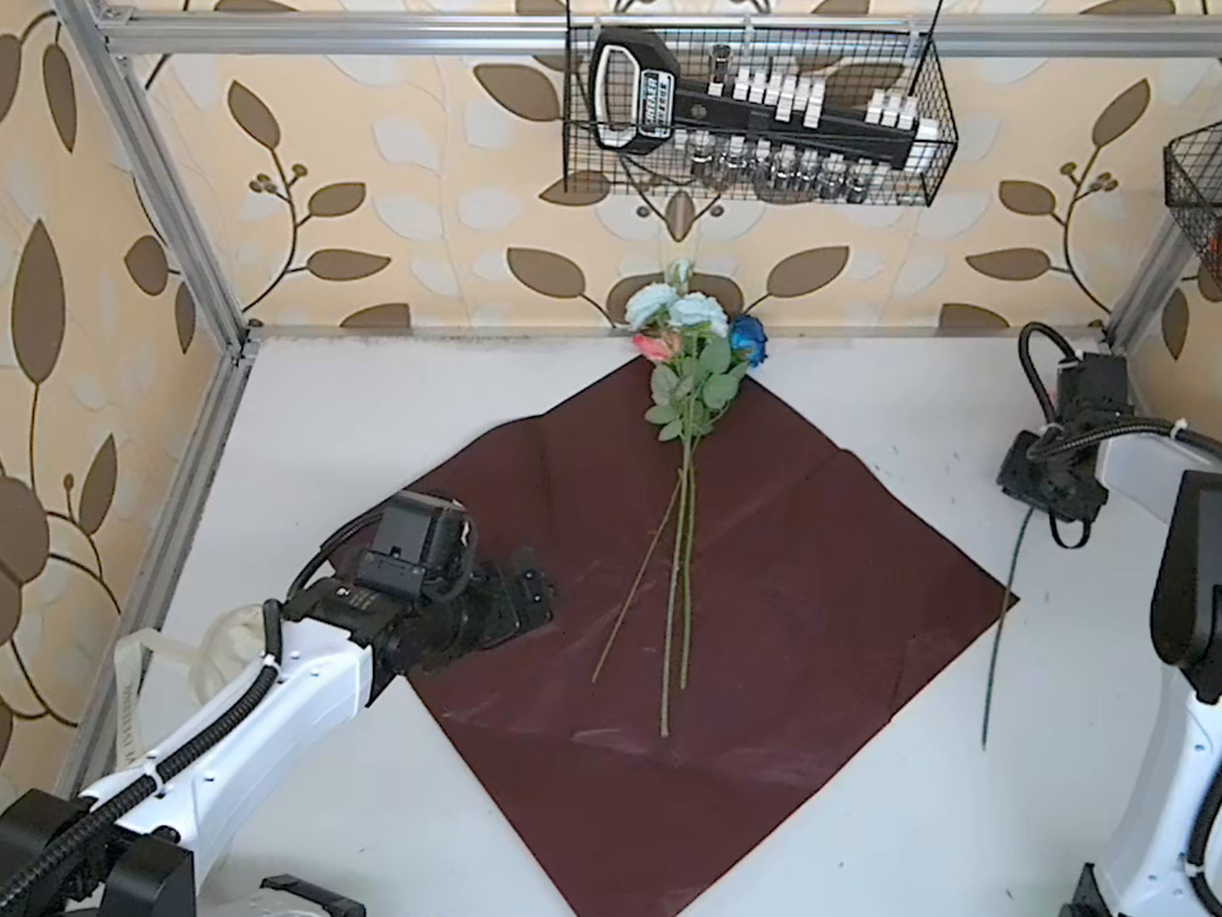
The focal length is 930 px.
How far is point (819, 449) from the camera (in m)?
1.127
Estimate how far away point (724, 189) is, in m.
1.115
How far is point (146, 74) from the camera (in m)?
0.994
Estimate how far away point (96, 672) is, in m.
0.988
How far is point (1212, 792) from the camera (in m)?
0.597
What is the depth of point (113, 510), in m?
1.014
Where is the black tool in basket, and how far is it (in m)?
(636, 102), 0.881 m
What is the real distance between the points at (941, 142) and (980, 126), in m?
0.237
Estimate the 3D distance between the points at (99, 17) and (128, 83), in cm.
7.5
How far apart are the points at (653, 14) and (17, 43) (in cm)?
59.8
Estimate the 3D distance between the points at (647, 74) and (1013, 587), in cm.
64.6
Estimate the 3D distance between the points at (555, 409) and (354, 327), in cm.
31.2
